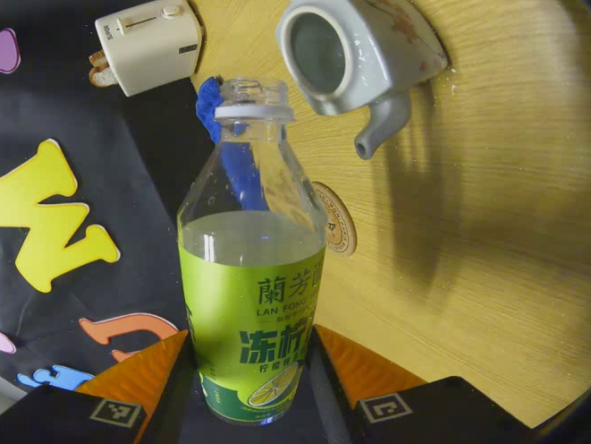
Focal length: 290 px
**closer to camera: point 456,182 or point 256,332?**
point 256,332

**distance camera point 256,165
In cm, please.**
8.7

**How much distance separates the camera from point 121,398 (cm)?**
6.3

**which of point 139,40 and point 233,221 does the camera see from farther away**
point 139,40

**Estimate depth: point 43,44. In cm, please.**
30.2

**Give me the direct distance from point 456,182 to point 121,398. In cm, please.**
21.3

**Estimate the true distance between point 256,165 and point 233,221. In cm, please.**
2.2

